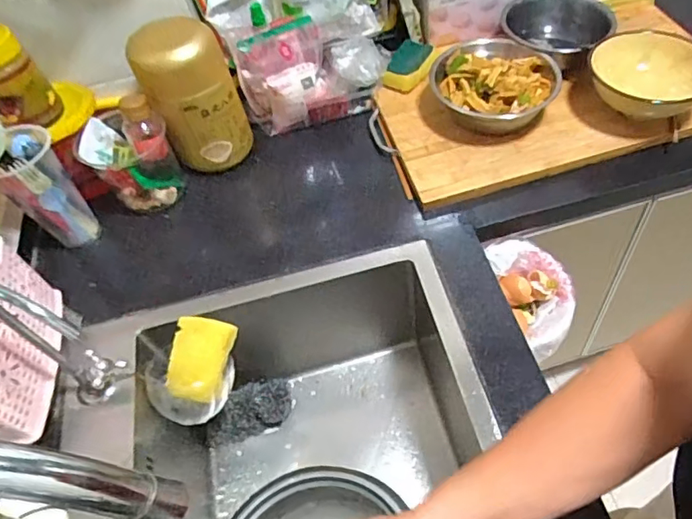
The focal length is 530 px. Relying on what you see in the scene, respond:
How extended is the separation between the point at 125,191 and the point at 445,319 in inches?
18.55

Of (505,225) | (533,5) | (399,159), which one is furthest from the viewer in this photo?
(533,5)

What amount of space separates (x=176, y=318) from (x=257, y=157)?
28.3cm

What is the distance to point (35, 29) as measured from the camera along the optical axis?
2.464ft

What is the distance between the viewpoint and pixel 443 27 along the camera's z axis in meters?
0.880

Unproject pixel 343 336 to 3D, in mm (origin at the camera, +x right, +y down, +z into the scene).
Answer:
(1, 115, 794)

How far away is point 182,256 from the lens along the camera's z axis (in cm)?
85.9

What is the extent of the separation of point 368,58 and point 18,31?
1.445 ft

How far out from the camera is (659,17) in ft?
2.861

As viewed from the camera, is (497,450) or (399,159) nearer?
(497,450)

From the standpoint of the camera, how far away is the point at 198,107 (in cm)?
73.2

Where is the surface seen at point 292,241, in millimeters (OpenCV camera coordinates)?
(-83, -29, 912)

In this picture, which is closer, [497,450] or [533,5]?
[497,450]

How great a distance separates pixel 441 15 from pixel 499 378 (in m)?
0.614

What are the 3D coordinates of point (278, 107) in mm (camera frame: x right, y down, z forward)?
(-93, -223, 813)

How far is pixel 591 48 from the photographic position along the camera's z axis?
0.735 m

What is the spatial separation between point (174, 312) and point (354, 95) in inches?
16.10

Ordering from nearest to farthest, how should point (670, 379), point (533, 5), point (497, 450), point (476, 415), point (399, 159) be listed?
point (670, 379), point (497, 450), point (476, 415), point (399, 159), point (533, 5)

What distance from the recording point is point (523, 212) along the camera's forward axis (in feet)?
2.269

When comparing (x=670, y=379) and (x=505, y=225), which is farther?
(x=505, y=225)

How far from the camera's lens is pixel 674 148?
27.78 inches

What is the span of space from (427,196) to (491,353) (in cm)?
23.8

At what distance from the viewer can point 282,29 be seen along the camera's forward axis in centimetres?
74.9
